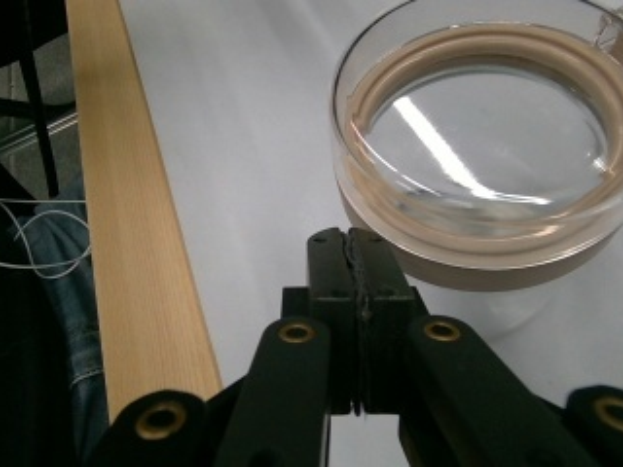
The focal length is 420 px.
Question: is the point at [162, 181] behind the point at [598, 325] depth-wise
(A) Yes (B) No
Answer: (A) Yes

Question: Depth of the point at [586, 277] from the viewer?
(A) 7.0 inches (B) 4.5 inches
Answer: (A) 7.0 inches

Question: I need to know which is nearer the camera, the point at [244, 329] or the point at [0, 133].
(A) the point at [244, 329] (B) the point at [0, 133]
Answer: (A) the point at [244, 329]

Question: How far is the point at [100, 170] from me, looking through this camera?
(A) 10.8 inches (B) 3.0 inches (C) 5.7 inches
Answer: (A) 10.8 inches

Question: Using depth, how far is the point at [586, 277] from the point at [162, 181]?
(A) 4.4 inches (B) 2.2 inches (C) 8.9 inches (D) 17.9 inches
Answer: (C) 8.9 inches

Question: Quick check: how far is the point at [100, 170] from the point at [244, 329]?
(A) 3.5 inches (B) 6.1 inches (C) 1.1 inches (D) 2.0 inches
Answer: (B) 6.1 inches

